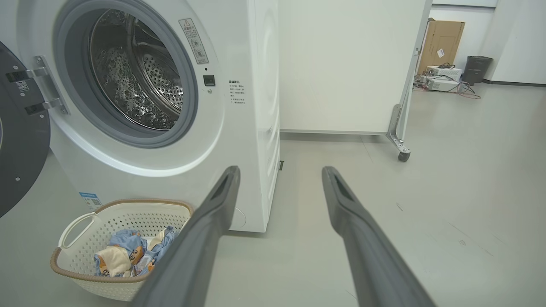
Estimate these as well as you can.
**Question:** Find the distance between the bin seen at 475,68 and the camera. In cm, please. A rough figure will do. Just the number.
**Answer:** 233

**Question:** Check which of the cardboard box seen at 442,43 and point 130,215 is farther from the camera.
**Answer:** cardboard box seen at 442,43

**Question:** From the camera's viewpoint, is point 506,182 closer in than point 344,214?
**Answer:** No.

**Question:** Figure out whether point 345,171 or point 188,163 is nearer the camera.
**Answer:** point 188,163

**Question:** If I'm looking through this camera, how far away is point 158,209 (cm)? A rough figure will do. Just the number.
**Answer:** 59

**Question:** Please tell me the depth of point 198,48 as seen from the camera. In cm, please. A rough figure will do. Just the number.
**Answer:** 39

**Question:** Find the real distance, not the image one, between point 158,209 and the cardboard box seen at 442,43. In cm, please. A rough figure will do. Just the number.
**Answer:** 349

